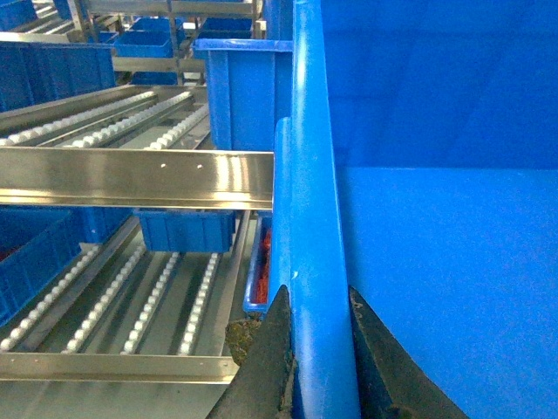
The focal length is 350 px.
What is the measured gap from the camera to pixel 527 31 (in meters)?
0.225

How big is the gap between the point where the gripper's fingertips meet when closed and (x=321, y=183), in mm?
35

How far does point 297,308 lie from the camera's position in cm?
8.5

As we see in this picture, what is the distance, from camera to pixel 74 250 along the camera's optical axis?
4.032ft

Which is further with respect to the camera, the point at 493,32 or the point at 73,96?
the point at 73,96

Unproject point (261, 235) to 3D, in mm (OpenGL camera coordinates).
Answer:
(-83, -58, -1152)

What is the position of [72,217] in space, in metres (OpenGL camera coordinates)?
(-0.727, -0.002, -1.201)

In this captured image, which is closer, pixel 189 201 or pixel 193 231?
pixel 189 201

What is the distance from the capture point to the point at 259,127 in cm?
53.9

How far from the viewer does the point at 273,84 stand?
50.0 cm

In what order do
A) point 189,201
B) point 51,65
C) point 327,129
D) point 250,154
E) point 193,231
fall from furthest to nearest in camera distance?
point 193,231 → point 51,65 → point 189,201 → point 250,154 → point 327,129

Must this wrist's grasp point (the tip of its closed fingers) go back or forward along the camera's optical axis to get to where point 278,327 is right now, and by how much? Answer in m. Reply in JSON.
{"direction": "back", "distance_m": 0.020}

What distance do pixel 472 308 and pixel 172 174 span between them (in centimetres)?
51.8

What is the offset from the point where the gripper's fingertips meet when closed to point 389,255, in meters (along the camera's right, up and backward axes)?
(0.072, -0.007, -0.179)

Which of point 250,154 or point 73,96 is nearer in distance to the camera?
point 250,154

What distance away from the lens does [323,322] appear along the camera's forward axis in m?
0.082

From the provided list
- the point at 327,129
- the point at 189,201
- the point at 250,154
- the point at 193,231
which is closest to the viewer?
the point at 327,129

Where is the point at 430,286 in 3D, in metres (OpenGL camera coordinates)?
(0.108, -0.052, -0.266)

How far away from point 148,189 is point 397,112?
0.486 metres

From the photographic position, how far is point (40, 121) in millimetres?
871

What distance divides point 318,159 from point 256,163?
0.412 m

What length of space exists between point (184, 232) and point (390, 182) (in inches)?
39.87

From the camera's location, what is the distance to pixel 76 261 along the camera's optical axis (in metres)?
1.209

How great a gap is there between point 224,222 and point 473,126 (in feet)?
3.348

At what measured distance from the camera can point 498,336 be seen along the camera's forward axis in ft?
0.802

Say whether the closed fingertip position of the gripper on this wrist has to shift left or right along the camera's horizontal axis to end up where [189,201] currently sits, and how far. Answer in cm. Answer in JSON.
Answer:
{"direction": "left", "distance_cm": 17.9}

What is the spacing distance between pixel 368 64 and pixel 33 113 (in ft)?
2.967
